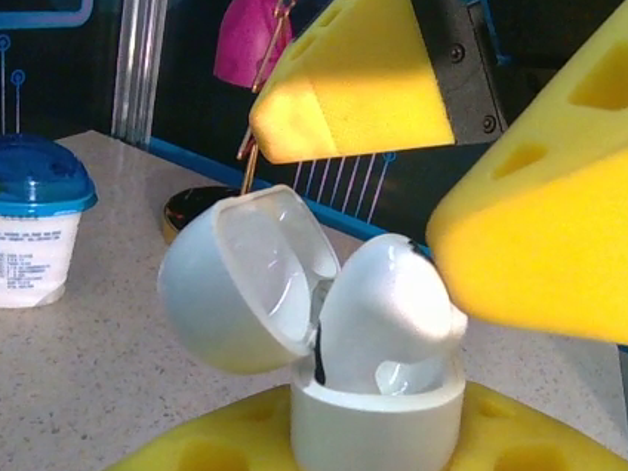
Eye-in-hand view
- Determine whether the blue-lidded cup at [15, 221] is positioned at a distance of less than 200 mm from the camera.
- no
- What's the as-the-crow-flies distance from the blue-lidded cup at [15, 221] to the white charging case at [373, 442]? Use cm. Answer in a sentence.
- In the real scene, the blue-lidded cup at [15, 221] and the white charging case at [373, 442] are separated by 41.1 cm, point to point.
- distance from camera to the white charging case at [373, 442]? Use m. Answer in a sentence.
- In this image, the depth of the white charging case at [373, 442] is roughly 0.061 m.
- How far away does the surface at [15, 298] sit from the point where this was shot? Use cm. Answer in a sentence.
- The surface at [15, 298] appears at a camera distance of 45.1 cm.
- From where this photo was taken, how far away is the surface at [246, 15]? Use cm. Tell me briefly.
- The depth of the surface at [246, 15] is 60.0 cm.
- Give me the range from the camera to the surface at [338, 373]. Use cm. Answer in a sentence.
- The distance between the lens and the surface at [338, 373] is 6.3 cm.
